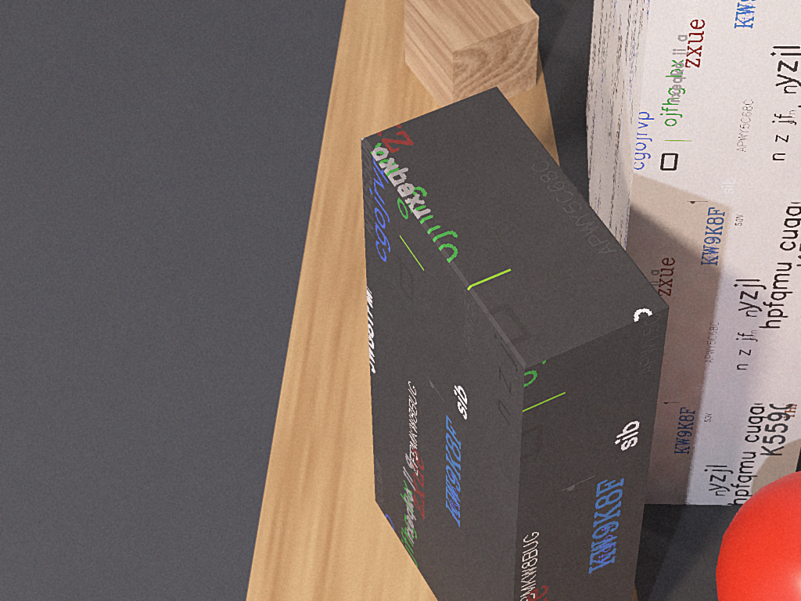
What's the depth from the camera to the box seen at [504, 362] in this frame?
About 50.4 centimeters from the camera.
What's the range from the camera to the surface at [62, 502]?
Around 174.1 centimeters.
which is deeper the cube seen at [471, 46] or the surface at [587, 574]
My answer is the cube seen at [471, 46].
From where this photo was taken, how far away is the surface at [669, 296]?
That's 58.3 centimeters.
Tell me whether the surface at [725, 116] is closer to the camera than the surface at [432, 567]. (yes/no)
yes
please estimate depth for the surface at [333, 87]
It's roughly 77.3 centimeters from the lens.
